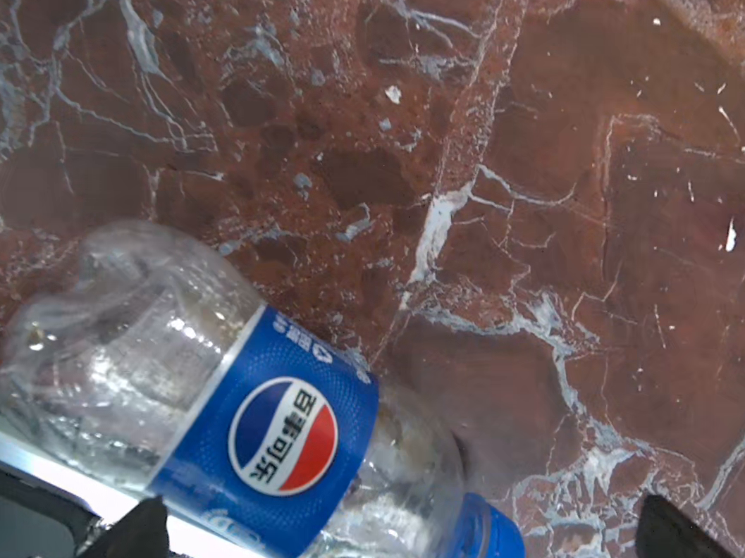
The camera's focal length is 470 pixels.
1. how far left or right do the fingers have to go to be in line with the blue-capped bottle located at (x=172, y=386)
Round it.
left by 5 cm
2. How far does the hand need to go straight ahead to be even with the blue-capped bottle located at (x=172, y=386)? Round it.
about 3 cm
